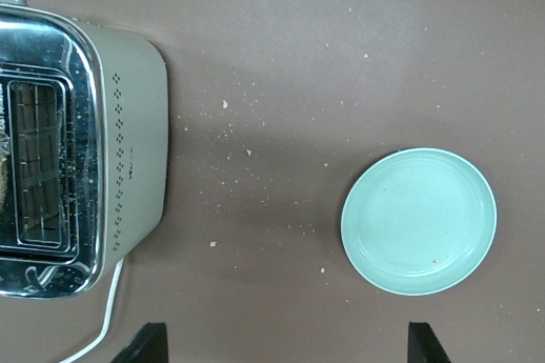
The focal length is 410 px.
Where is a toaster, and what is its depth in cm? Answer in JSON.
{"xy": [72, 88], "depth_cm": 31.7}
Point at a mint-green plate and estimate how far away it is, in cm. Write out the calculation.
Position in the image: (420, 212)
Endpoints: (341, 222), (496, 222)
Apparent size = 496 - 341 = 155 px
True size: about 19.8 cm
Depth = focal length * true size / apparent size = 410 * 19.8 / 155 = 52.4 cm
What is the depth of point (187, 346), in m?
0.579
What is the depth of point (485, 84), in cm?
49.9
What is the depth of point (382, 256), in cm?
54.3
